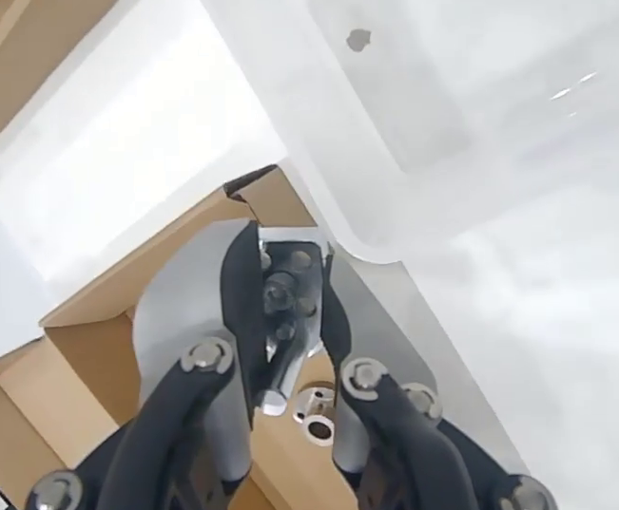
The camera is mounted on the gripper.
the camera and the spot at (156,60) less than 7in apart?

no

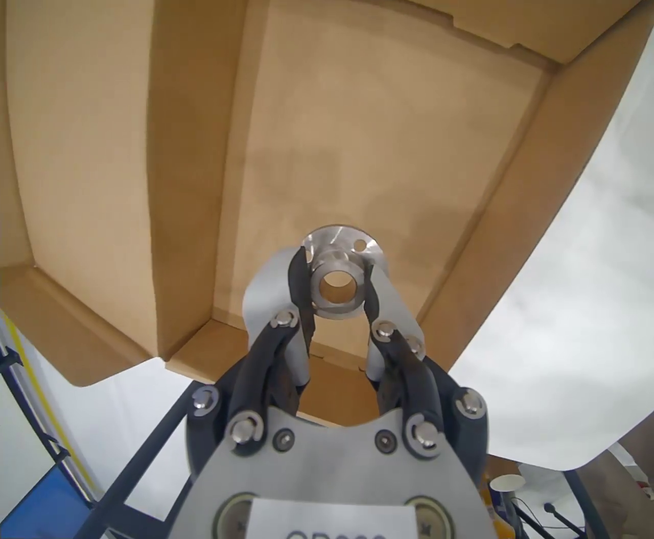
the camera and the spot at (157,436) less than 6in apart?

no

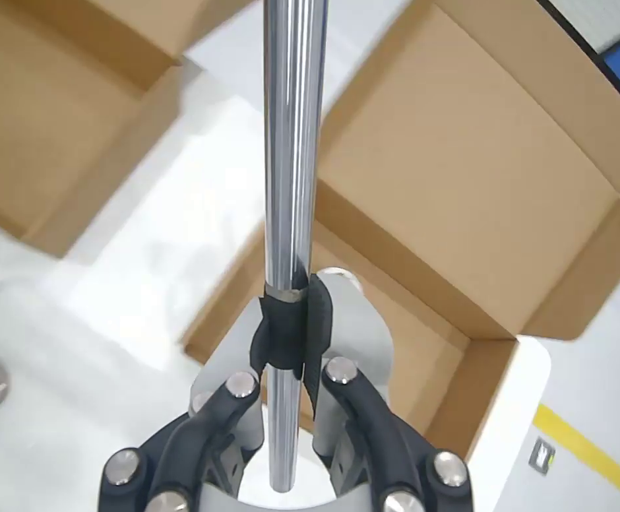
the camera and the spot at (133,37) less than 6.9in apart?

no

